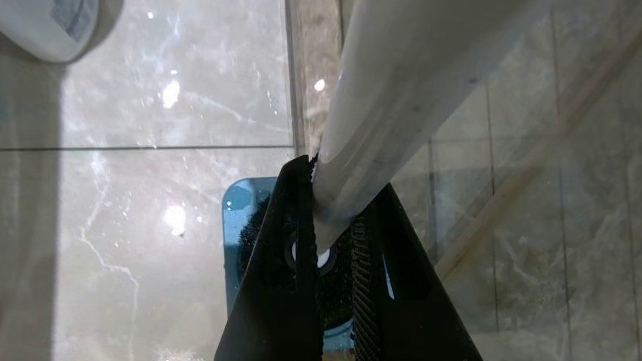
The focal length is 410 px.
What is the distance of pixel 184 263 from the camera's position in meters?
0.385

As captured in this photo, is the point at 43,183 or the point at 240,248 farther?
the point at 43,183

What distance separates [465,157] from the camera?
44.5cm

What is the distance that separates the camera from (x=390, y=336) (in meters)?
0.076

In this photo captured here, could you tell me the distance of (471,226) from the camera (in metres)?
0.439

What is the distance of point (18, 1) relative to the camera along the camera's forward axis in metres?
0.267

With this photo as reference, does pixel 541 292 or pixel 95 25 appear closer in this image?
pixel 95 25

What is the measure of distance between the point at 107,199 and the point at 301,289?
34.8cm

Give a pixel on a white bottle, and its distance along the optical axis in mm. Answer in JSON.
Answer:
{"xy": [42, 7], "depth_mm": 291}

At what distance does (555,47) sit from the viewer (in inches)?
18.80

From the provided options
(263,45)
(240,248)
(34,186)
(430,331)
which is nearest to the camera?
(430,331)

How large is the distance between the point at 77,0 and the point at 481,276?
1.510 ft

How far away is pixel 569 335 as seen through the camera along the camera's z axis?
448 millimetres

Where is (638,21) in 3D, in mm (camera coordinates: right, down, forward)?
(367, -184, 503)

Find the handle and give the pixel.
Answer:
(404, 71)

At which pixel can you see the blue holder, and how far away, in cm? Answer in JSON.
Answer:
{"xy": [239, 204], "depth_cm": 22.8}

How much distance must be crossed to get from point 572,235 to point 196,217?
401mm

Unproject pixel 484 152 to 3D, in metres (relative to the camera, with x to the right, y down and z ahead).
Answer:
(0.172, -0.030, 0.449)

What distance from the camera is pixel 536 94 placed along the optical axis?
0.467m

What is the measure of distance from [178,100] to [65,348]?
10.06 inches
